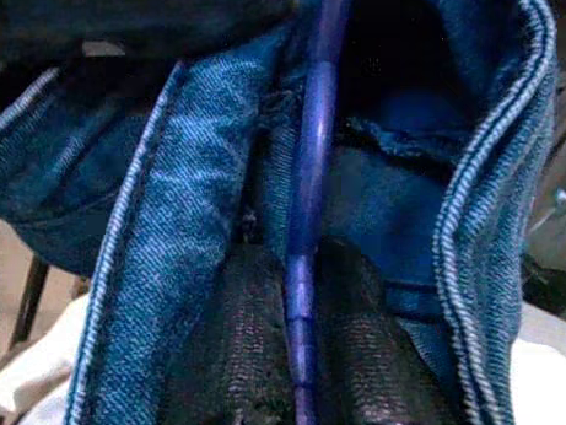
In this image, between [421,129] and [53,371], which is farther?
[53,371]

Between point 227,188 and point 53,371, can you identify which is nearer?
point 227,188

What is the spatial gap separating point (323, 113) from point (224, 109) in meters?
0.019

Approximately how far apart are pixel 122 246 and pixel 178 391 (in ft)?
0.092

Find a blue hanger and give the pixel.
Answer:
(311,240)

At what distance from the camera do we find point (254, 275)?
0.266 feet

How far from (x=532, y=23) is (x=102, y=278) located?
76mm

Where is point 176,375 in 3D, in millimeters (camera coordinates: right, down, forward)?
(-14, 21, 64)

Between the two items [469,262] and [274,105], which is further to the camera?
[274,105]

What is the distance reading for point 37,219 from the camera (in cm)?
12.1

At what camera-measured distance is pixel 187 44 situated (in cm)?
9.8

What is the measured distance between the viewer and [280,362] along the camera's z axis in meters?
0.063

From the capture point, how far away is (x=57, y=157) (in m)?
0.110

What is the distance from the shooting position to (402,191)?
0.109m

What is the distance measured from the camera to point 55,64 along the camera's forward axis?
0.099 metres

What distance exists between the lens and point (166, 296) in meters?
0.080

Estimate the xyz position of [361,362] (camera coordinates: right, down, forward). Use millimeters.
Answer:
(10, 19, 64)

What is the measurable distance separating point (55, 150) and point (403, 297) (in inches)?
3.22
